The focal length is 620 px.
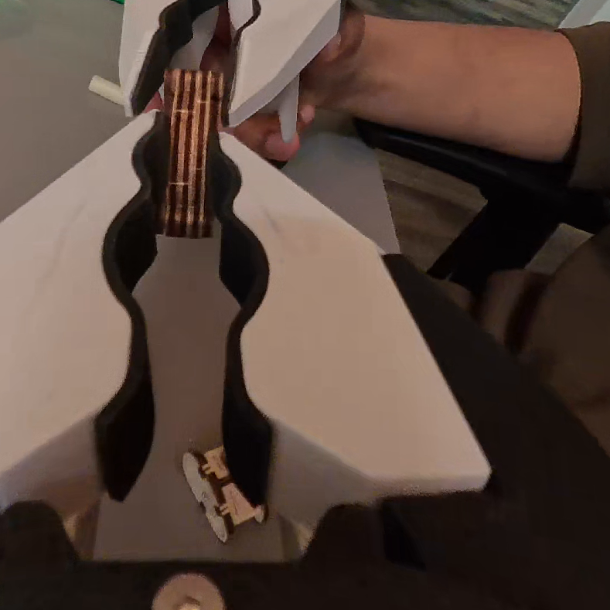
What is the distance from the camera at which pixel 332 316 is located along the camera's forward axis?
0.285 ft

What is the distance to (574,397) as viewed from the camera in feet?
1.090

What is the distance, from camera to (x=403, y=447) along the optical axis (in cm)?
7.4

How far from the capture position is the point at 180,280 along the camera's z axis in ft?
0.894

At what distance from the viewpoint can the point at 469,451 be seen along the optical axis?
0.246ft

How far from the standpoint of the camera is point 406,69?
37.8 cm

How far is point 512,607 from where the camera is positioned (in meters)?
0.064

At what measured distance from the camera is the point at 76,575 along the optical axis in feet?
0.182
